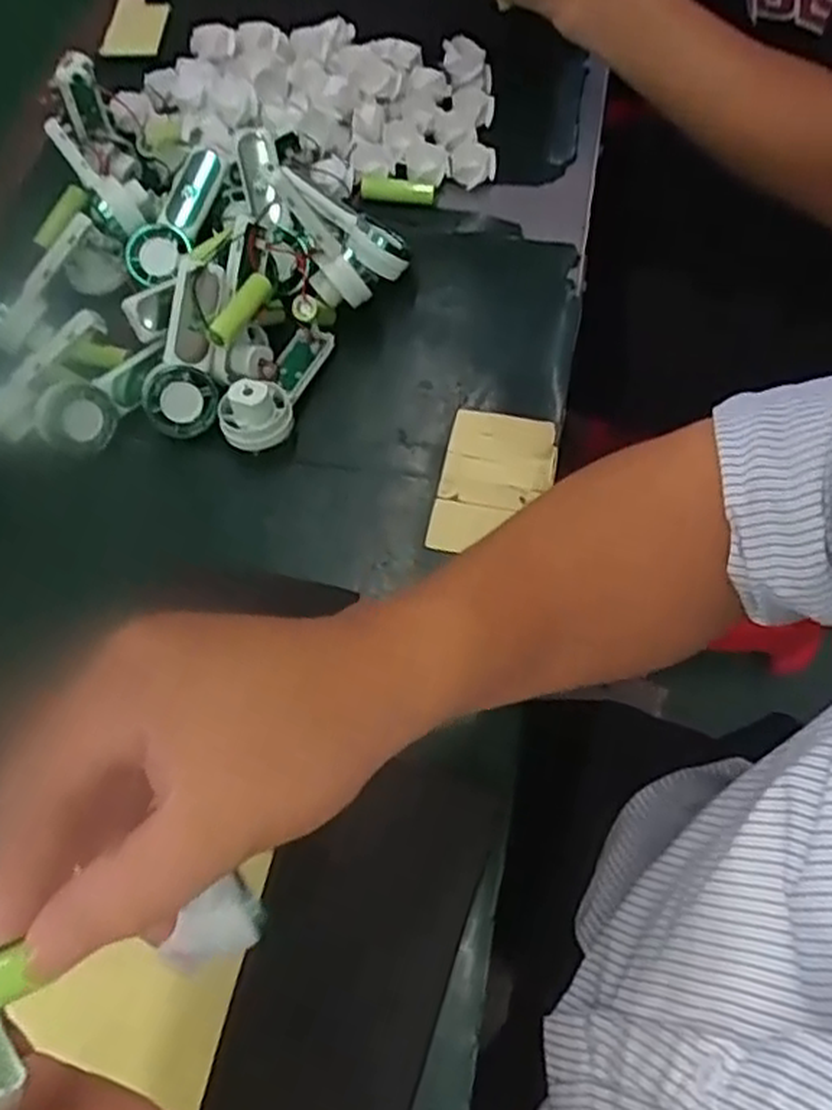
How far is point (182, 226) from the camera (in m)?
0.484
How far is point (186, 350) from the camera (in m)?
0.441
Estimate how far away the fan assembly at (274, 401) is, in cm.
46.6
